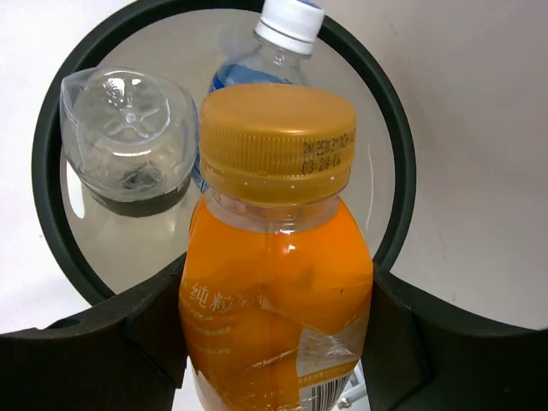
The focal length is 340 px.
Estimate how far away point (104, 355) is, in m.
0.063
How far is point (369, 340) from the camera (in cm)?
10.9
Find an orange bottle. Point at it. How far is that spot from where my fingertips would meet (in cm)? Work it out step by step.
Where the fingertips would meet: at (273, 258), depth ≈ 14.9 cm
Orange bottle: at (275, 294), depth ≈ 9.1 cm
Forward = object depth - fingertip depth = 9.1 - 14.9 = -5.8 cm
Right of the fingertips ≈ 0.1 cm
Down from the fingertips ≈ 0.1 cm
Straight-line distance = √(forward² + right² + down²) = √((-5.8)² + 0.1² + 0.1²) = 5.8 cm
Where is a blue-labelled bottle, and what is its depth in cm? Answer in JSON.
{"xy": [288, 27], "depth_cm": 16.4}
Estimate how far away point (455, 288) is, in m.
0.266
